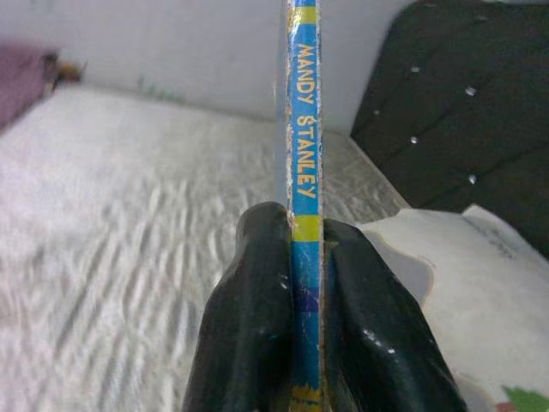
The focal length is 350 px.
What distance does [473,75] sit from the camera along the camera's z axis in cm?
87.7

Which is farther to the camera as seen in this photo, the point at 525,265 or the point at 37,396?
the point at 525,265

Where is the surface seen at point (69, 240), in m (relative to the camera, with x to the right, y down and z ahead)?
(-0.365, 0.066, 0.615)

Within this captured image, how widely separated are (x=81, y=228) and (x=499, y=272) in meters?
0.72

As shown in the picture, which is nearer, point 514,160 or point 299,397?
point 299,397

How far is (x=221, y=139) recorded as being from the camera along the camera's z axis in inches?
45.03

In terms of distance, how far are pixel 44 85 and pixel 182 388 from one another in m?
1.10

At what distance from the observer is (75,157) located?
0.85 m

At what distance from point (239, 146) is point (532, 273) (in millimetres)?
835

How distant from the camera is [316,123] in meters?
0.08

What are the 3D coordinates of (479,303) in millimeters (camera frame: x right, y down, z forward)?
(291, 143, 498)

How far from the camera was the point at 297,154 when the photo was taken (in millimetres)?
82

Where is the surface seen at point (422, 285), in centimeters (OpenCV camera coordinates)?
(23.6, 13.2, 56.1)

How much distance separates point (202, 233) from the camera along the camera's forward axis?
71.8 centimetres

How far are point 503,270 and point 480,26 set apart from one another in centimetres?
66.6

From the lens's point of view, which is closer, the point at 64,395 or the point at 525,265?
the point at 64,395

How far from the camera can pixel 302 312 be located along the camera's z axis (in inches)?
2.82

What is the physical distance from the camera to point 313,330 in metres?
0.07

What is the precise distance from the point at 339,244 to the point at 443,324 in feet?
1.66

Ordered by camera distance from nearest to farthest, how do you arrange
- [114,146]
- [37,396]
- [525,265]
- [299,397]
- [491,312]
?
[299,397], [37,396], [491,312], [525,265], [114,146]

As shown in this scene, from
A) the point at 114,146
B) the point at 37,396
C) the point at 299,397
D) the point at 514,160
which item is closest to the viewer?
the point at 299,397

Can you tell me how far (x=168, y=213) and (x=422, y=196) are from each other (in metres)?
0.70

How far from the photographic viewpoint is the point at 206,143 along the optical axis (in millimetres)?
1088
